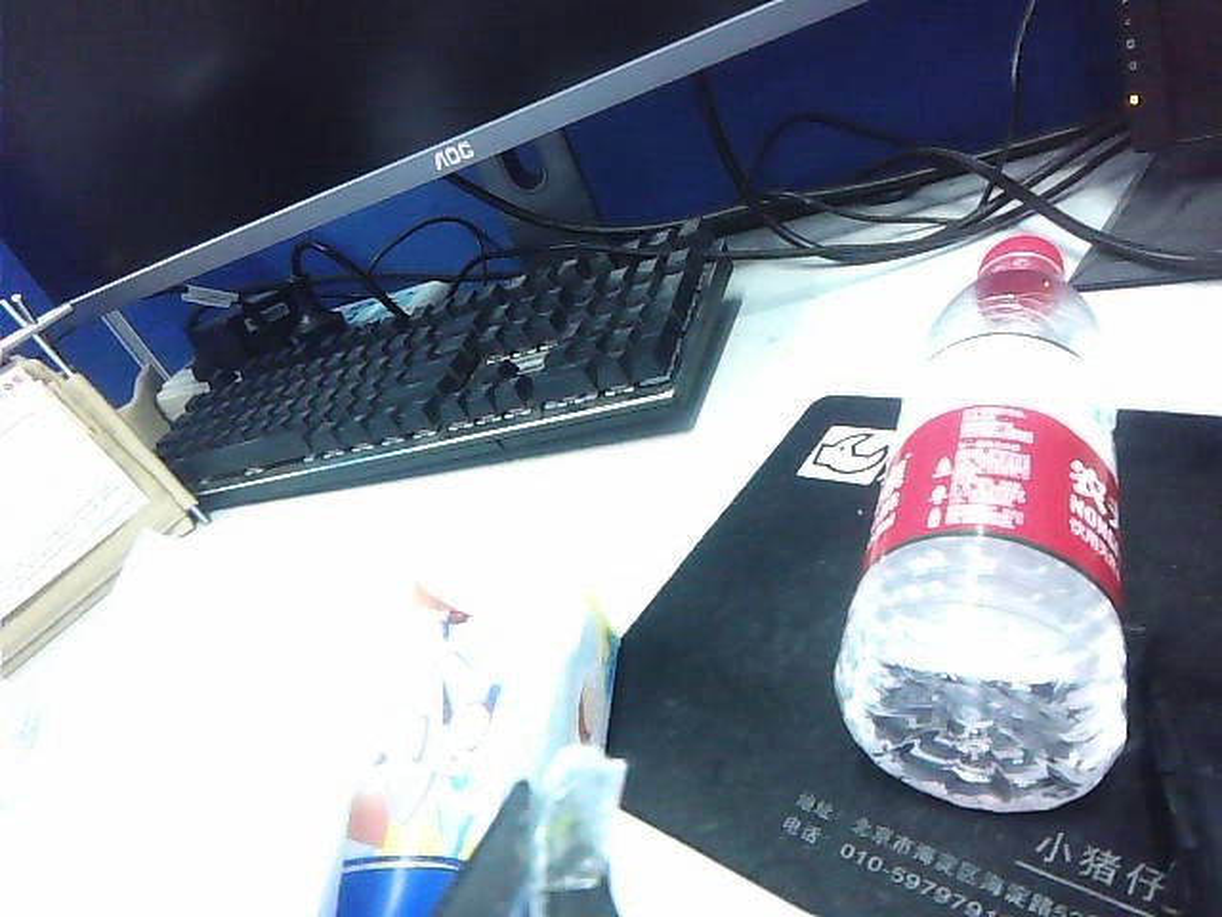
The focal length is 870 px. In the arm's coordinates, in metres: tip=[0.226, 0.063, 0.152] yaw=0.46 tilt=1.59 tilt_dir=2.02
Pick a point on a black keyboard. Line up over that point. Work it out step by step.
Black keyboard: at (592, 348)
Going straight down, the gripper lands: below the image
Gap right in the image ≈ -0.044 m
Gap up in the image ≈ 0.322 m
Image right, in the arm's axes = (cos(yaw), sin(yaw)) = (cos(0.46), sin(0.46)) = (0.896, 0.444)
Image up, in the arm's axes = (-sin(yaw), cos(yaw)) = (-0.444, 0.896)
Move = gap right * image right + gap up * image up = -0.044 * (0.896, 0.444) + 0.322 * (-0.444, 0.896) = (-0.182, 0.269) m
New position = tip + move = (0.226, 0.063) + (-0.182, 0.269) = (0.044, 0.332) m
Distance to move = sqrt((-0.182)^2 + 0.269^2) = 0.325 m
Already lined up (within 0.02 m)? 0.325 >= 0.02, so no
